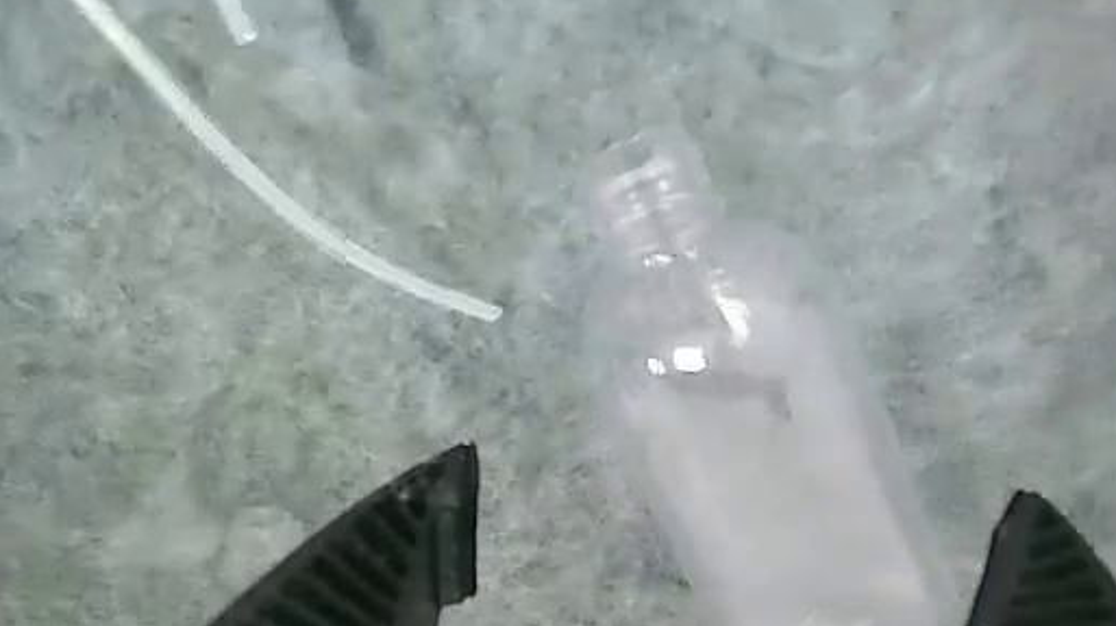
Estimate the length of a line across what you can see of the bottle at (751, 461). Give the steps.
Actual size ~ 4.8 cm
Opposite edges: (653, 506), (882, 402)
Size in the image = sqrt((882 - 653)**2 + (506 - 402)**2) = 252 px
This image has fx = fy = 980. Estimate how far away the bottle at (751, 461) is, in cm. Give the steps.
Distance from the camera = focal length * actual size / size in the image = 980 * 4.8 / 252 = 18.7 cm
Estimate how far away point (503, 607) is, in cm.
20.0
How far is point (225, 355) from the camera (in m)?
0.180
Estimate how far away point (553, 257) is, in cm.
17.2
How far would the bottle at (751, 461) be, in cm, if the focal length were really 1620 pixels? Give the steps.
Distance from the camera = focal length * actual size / size in the image = 1620 * 4.8 / 252 = 30.9 cm
